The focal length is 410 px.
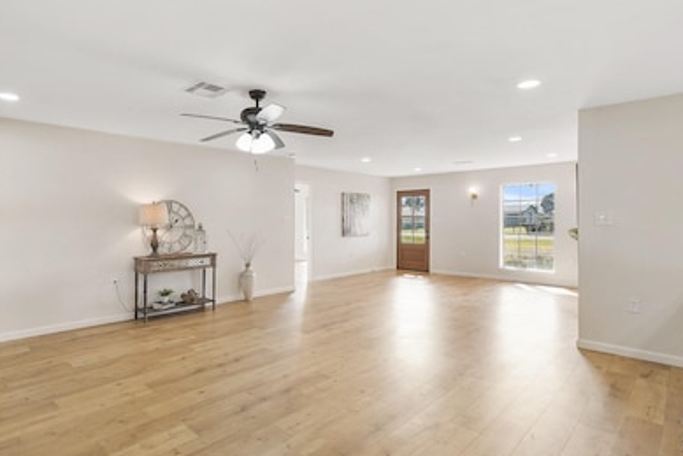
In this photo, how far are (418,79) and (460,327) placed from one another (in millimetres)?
3272

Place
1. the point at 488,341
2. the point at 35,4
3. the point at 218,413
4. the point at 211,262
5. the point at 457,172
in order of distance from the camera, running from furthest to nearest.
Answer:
the point at 457,172 → the point at 211,262 → the point at 488,341 → the point at 218,413 → the point at 35,4

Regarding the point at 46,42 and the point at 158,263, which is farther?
the point at 158,263

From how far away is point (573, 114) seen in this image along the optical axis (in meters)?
4.65

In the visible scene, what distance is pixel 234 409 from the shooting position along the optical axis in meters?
2.94

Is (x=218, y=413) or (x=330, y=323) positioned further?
(x=330, y=323)

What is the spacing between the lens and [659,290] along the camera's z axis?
421 centimetres

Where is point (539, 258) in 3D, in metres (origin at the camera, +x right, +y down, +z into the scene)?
(3.98, 0.60, 8.99)

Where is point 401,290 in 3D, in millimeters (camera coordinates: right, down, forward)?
(1037, 1139, 7876)

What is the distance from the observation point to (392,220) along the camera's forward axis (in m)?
10.9

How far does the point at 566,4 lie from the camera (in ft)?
7.26

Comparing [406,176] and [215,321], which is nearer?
[215,321]

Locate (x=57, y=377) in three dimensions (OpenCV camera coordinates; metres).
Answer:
(-2.45, 1.28, 3.29)

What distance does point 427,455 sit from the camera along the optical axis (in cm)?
253

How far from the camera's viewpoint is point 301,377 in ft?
11.7

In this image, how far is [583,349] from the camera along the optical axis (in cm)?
456

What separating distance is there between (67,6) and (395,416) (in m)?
3.22

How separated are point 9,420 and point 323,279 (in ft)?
21.6

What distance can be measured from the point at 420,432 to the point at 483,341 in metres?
2.27

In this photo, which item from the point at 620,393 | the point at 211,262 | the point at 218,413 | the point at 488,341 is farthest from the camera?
the point at 211,262

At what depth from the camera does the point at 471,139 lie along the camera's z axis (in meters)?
5.90

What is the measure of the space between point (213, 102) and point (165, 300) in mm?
3120

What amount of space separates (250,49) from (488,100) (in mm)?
2429
